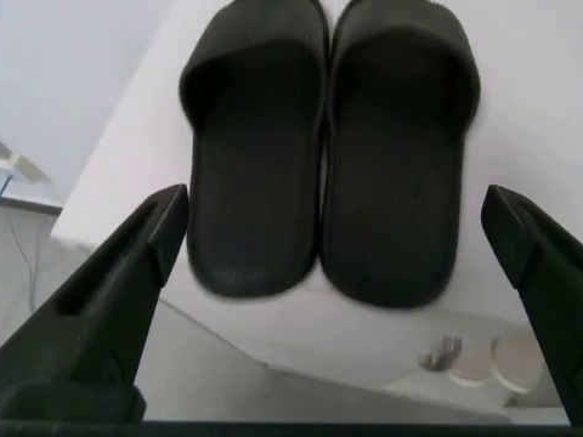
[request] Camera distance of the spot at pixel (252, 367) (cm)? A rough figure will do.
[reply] 79 cm
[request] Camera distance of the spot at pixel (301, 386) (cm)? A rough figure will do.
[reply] 76 cm
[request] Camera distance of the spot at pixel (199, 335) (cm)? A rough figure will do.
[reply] 83 cm
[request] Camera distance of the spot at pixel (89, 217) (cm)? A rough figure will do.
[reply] 25 cm
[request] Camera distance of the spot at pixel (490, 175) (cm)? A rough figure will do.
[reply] 22 cm
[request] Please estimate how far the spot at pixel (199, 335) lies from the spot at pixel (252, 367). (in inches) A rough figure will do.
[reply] 5 in
